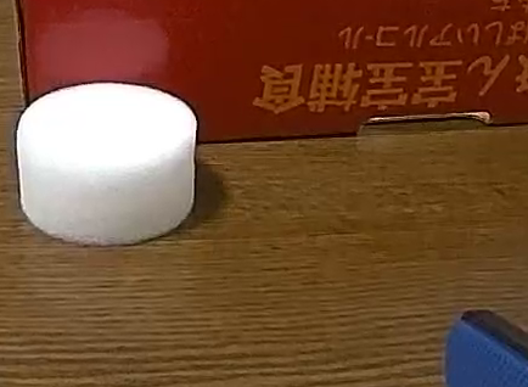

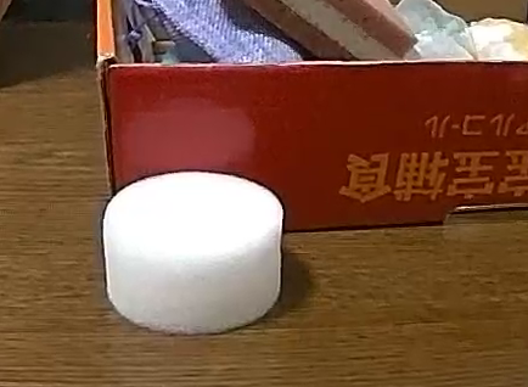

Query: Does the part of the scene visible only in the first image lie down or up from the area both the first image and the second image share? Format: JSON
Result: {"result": "down"}
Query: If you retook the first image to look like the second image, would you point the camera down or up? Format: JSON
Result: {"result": "up"}
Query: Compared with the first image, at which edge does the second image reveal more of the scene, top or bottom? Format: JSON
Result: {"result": "top"}
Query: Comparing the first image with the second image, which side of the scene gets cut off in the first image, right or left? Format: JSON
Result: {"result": "left"}
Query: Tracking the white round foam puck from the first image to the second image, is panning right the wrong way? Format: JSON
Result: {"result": "no"}
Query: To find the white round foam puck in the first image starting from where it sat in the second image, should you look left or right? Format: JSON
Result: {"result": "left"}
